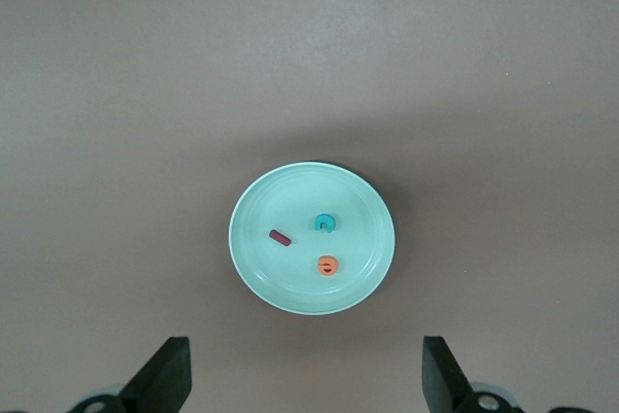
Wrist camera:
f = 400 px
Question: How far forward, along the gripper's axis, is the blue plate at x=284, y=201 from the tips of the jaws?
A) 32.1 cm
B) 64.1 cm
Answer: A

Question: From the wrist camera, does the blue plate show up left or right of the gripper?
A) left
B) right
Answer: A

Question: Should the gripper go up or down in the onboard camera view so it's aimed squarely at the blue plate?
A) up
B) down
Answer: A

